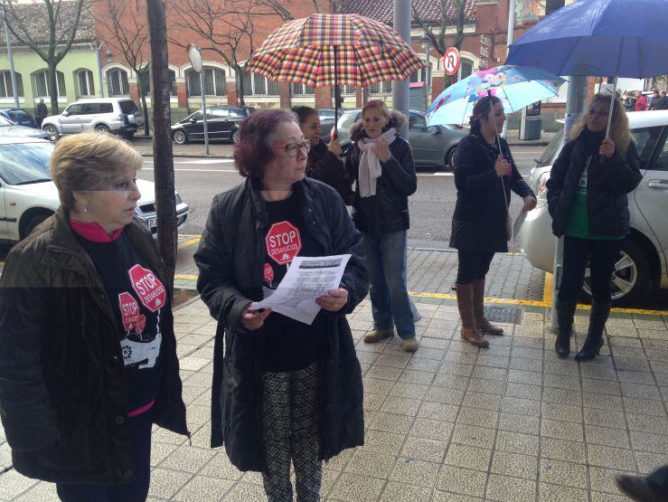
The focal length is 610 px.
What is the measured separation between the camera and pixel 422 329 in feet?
16.6

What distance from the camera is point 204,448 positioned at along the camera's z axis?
3.42 meters

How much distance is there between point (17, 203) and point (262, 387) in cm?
653

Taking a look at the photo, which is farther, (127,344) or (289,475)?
(289,475)

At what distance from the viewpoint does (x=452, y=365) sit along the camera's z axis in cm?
436

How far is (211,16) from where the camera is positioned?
28.4 metres

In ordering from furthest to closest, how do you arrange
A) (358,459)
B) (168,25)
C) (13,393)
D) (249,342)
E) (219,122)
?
(168,25) → (219,122) → (358,459) → (249,342) → (13,393)

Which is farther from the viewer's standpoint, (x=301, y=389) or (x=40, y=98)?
(x=40, y=98)

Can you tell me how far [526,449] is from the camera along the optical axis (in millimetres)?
3283

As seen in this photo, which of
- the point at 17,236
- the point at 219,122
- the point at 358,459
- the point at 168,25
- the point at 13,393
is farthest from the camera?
the point at 168,25

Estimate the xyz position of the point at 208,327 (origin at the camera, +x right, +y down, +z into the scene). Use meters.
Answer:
(-1.09, 0.67, 5.26)

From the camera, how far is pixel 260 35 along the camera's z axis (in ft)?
96.3

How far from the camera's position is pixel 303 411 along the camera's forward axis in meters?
2.48

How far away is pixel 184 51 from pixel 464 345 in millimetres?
29753

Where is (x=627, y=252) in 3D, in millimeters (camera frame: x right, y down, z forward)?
(2621, 16, 5381)

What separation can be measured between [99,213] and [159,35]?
12.2 feet

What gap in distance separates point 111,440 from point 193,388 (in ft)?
6.94

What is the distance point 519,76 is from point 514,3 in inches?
769

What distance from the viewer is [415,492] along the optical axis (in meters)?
2.95

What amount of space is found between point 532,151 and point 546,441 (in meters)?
17.8

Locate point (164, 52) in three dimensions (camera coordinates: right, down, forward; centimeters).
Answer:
(-150, -174, 534)

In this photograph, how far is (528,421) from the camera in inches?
141

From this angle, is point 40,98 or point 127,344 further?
point 40,98
